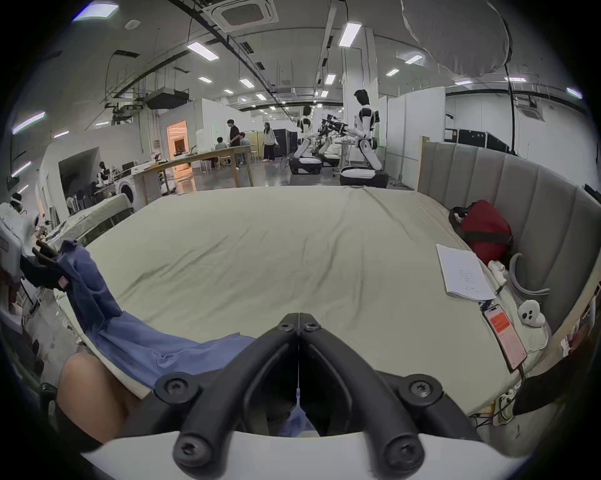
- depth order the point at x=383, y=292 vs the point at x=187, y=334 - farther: the point at x=383, y=292
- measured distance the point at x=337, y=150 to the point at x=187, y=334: 548.8cm
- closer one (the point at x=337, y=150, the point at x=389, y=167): the point at x=389, y=167
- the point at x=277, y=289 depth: 34.9cm
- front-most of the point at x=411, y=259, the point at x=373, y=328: the point at x=373, y=328
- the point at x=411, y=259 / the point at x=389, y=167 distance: 375.5cm
